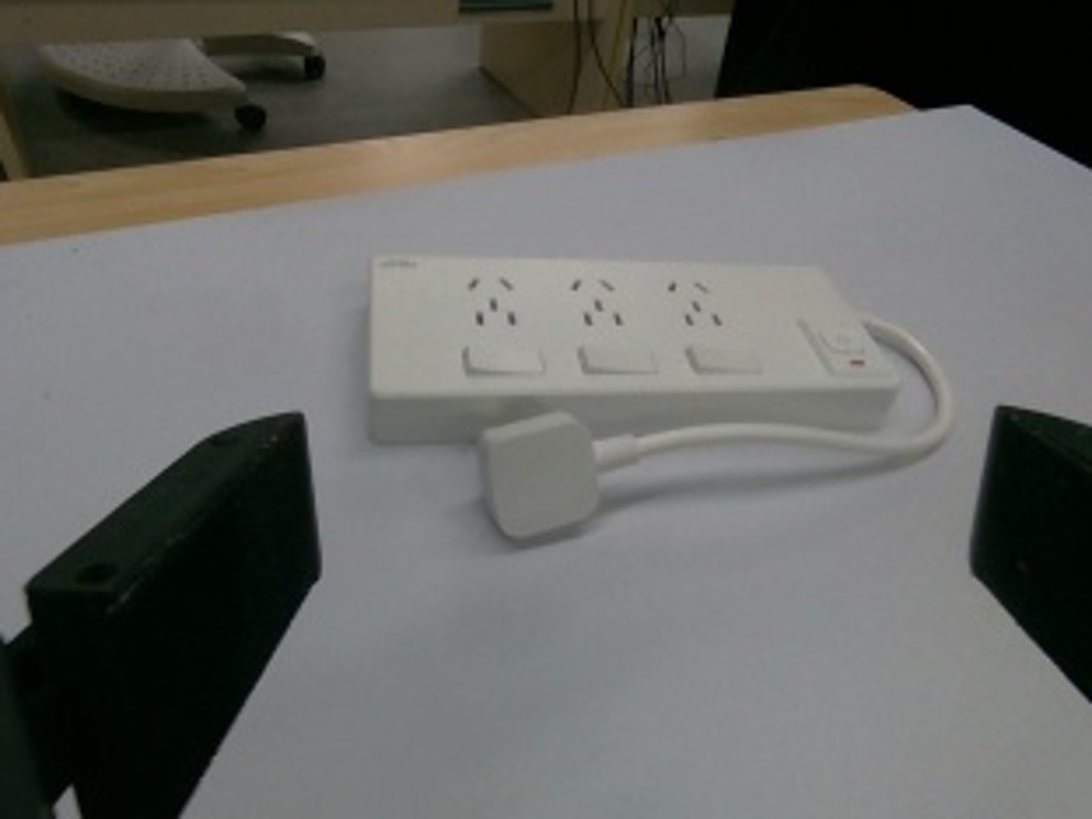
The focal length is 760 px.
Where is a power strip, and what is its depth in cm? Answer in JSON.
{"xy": [631, 344], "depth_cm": 30.3}
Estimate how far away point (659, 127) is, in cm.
57.6
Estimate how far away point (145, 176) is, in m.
0.423
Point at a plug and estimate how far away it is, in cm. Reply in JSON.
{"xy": [540, 470], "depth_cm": 24.6}
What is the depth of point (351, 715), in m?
0.207
